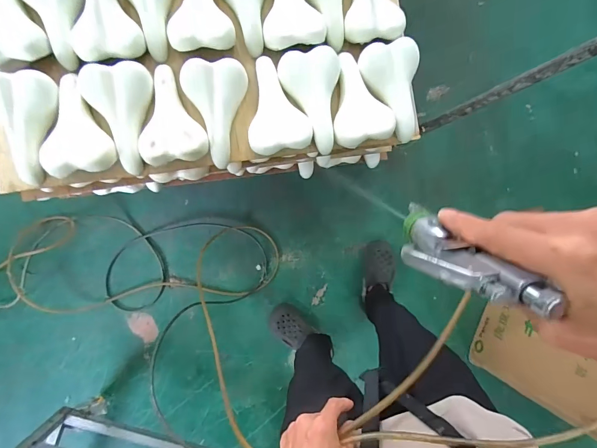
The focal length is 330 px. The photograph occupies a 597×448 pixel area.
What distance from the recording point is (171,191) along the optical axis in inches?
48.82

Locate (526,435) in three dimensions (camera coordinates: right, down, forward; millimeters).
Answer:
(299, 277, 435)

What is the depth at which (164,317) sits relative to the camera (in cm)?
123.7

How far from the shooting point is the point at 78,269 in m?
1.215

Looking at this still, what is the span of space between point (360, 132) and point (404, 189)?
60.6cm

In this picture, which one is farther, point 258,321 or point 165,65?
point 258,321

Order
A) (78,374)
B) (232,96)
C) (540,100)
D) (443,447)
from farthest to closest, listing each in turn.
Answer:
(540,100) > (78,374) > (232,96) > (443,447)

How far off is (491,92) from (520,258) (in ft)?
2.715

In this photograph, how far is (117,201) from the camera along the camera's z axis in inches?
47.76

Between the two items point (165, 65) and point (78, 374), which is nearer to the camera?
point (165, 65)

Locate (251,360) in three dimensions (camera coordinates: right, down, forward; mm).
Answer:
(-182, 530, 1291)

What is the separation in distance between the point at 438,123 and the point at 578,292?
0.960 metres

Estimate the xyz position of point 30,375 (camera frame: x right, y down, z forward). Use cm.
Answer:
(-97.3, 55.0, 120.6)

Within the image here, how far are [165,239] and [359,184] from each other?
0.793 m

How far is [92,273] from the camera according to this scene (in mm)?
1238

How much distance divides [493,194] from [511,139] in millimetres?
302

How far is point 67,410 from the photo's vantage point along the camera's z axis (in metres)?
1.081

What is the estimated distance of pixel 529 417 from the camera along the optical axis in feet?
3.647

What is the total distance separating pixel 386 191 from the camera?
1.390 metres

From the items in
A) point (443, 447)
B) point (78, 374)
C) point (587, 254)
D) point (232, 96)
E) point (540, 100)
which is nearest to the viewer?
point (587, 254)

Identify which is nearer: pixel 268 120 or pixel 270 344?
pixel 268 120

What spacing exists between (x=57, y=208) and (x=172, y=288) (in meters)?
0.482

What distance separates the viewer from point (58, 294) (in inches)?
47.14
